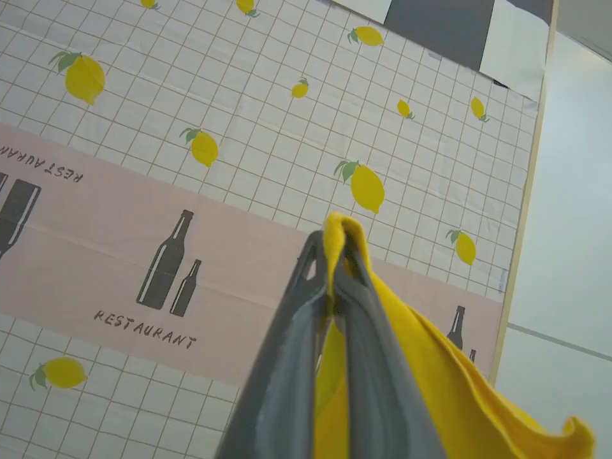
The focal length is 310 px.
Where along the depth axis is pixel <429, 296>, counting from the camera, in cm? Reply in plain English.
68.1 centimeters.
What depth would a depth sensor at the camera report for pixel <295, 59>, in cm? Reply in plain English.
Depth: 66.9 centimeters.
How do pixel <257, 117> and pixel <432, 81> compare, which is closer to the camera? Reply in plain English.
Pixel <257, 117> is closest.
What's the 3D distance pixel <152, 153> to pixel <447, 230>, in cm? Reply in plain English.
About 63.9 centimeters.
